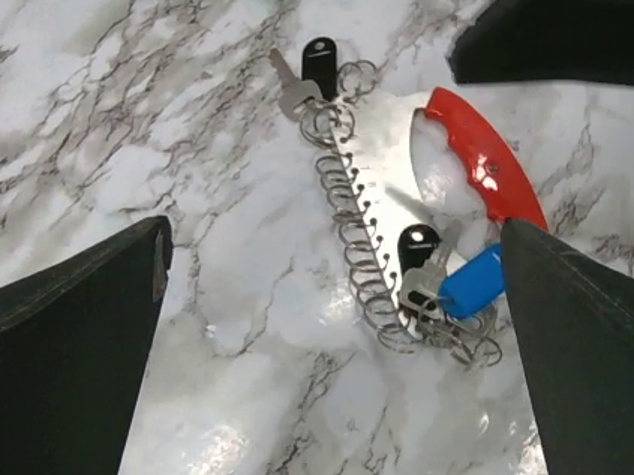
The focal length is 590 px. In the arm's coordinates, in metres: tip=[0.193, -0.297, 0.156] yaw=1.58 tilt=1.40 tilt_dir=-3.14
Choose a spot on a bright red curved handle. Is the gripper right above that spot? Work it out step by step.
Bright red curved handle: pixel (496, 174)
Spot straight below the gripper: (341, 355)
Gap right in the picture ≈ 0.082 m
Gap up in the picture ≈ 0.092 m
Picture right, in the arm's axes = (cos(yaw), sin(yaw)) = (cos(1.58), sin(1.58)) = (-0.009, 1.000)
Picture up, in the arm's axes = (-sin(yaw), cos(yaw)) = (-1.000, -0.009)
Move = gap right × picture right + gap up × picture up = 0.082 × (-0.009, 1.000) + 0.092 × (-1.000, -0.009) = (-0.093, 0.081) m
Target = tip + move = (0.193, -0.297) + (-0.093, 0.081) = (0.100, -0.216) m
Length of the move = √((-0.093)² + 0.081²) = 0.123 m
Lined up (within 0.02 m)? 0.123 ≥ 0.02, so no
